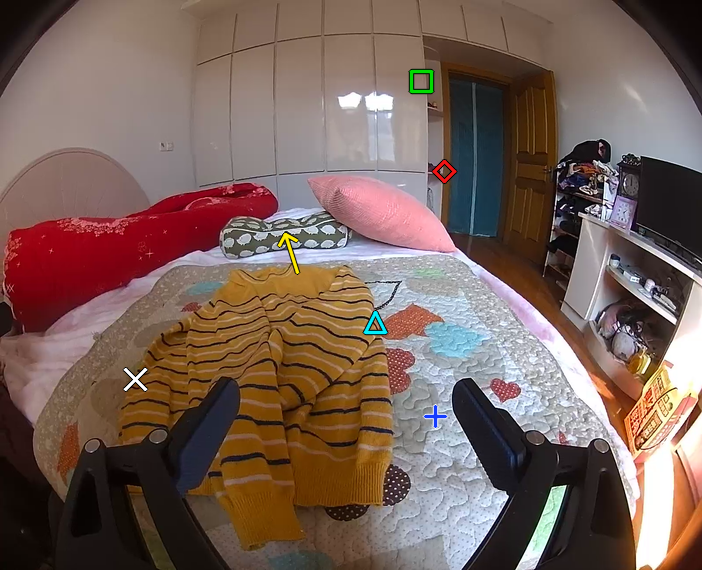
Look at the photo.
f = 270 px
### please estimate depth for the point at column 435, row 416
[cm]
~26.9 centimeters.

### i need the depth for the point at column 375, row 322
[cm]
~41.5 centimeters.

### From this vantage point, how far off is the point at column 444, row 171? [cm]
~248.0 centimeters.

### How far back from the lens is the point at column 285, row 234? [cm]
~78.6 centimeters.

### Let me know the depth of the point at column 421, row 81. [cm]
~161.8 centimeters.

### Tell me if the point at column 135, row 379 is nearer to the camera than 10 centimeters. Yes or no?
No.

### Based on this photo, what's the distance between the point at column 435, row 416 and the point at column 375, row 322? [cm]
~18.3 centimeters.

